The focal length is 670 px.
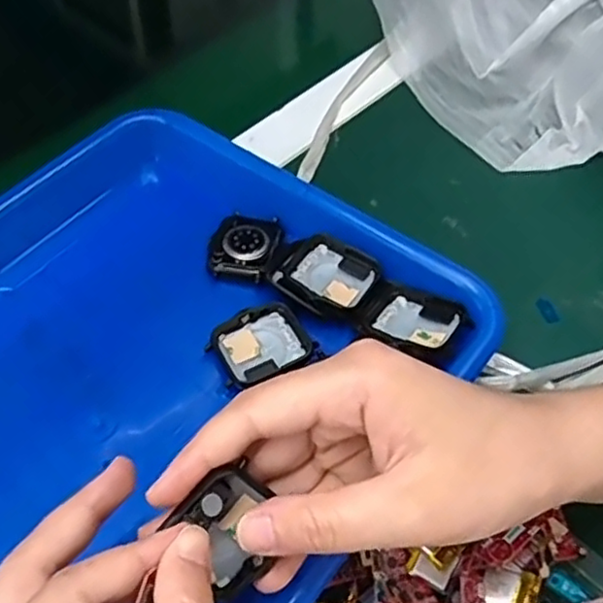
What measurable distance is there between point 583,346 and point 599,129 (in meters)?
0.15

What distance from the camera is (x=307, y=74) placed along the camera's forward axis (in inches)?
45.29

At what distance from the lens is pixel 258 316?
1.090 feet

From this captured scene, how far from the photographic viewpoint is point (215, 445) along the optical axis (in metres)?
0.21

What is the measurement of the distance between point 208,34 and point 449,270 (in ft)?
5.90

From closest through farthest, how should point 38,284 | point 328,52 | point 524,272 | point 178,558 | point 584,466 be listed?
point 178,558 < point 584,466 < point 38,284 < point 524,272 < point 328,52

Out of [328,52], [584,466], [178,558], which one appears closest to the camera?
[178,558]

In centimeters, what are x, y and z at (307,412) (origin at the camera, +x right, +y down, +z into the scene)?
(0.2, 3.5, 21.3)

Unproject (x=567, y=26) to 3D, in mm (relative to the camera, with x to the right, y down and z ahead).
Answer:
(159, -164, 427)

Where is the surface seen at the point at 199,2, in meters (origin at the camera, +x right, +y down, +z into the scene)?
(-0.277, -0.804, 1.865)

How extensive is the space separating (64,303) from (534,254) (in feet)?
0.85

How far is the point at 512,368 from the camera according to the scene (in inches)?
13.45

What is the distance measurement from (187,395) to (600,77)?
30.1 centimetres

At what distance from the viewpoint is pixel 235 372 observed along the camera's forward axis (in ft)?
1.04

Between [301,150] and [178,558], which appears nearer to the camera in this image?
[178,558]

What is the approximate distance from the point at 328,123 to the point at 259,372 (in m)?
0.20

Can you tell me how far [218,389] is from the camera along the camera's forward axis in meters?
0.31

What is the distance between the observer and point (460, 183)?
43.0cm

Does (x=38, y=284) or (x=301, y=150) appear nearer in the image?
(x=38, y=284)

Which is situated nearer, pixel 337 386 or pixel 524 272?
pixel 337 386

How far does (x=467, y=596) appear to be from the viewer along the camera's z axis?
0.857ft

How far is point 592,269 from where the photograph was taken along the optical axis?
0.39 metres

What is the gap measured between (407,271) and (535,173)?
0.15 metres
